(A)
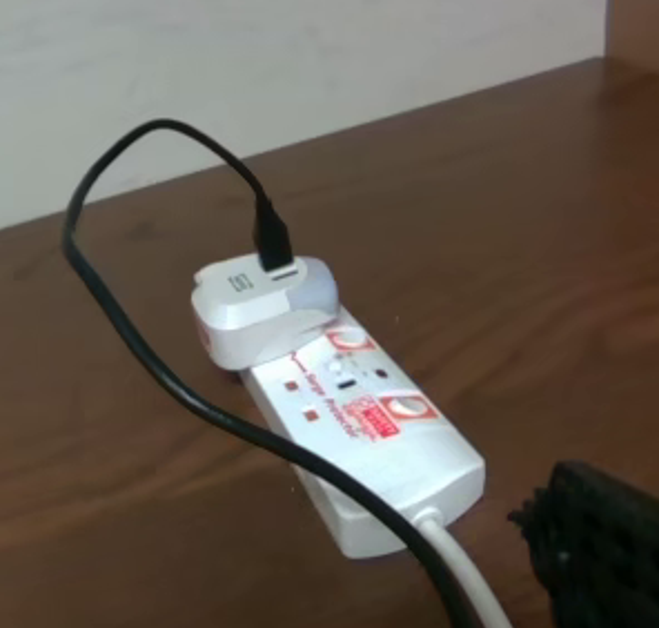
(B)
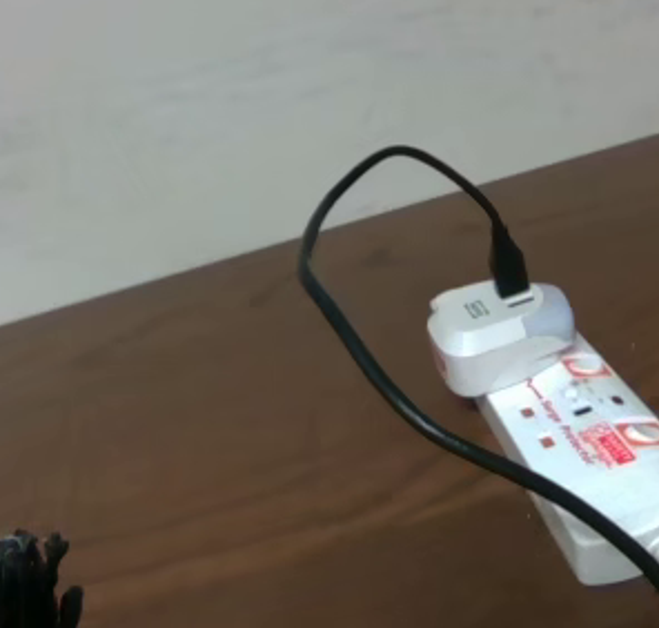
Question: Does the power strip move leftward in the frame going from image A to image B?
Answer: No.

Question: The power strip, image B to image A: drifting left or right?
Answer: Left.

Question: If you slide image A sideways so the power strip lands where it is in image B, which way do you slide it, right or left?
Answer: Right.

